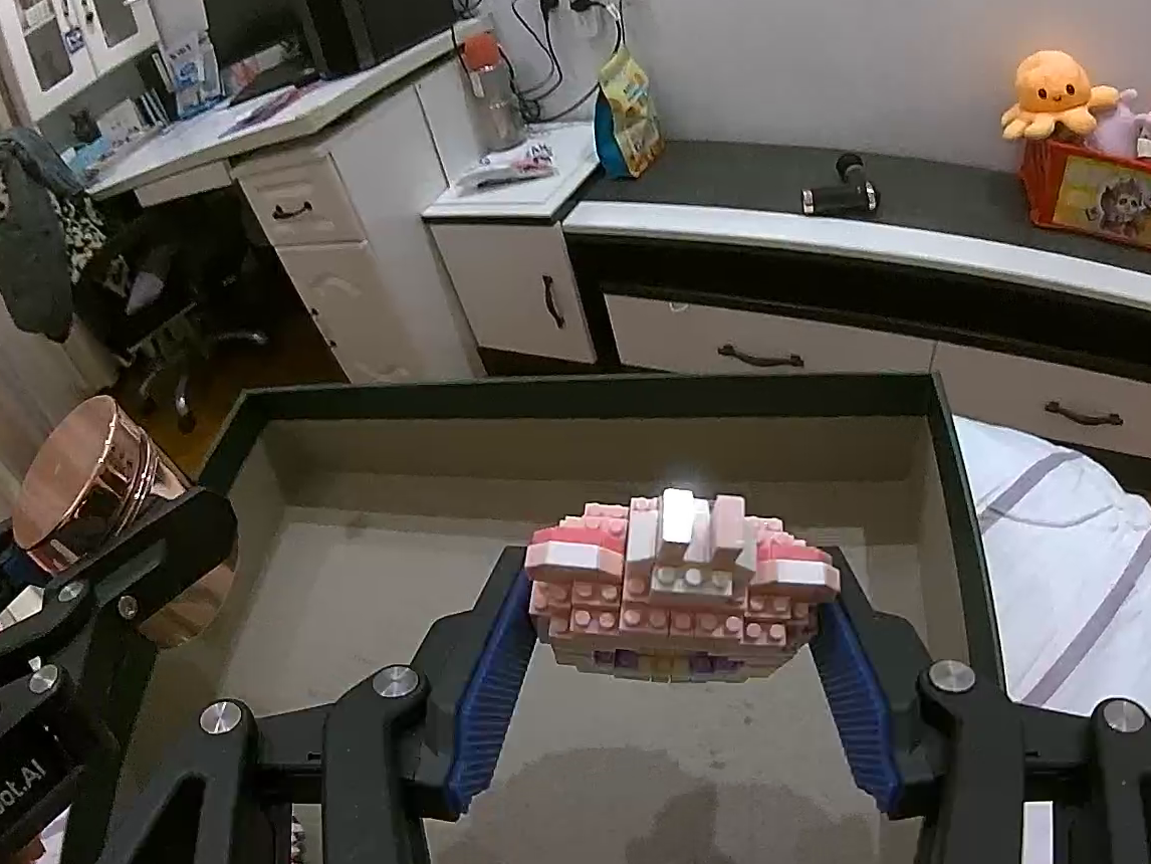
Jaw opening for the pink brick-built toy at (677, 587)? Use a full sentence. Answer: The true width of the pink brick-built toy at (677, 587) is 0.050 metres.
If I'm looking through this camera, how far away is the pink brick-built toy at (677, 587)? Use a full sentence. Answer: Along the camera's viewing axis, the pink brick-built toy at (677, 587) is 0.088 metres out.
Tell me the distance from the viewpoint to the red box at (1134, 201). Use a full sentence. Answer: The z-distance from the camera to the red box at (1134, 201) is 0.758 metres.
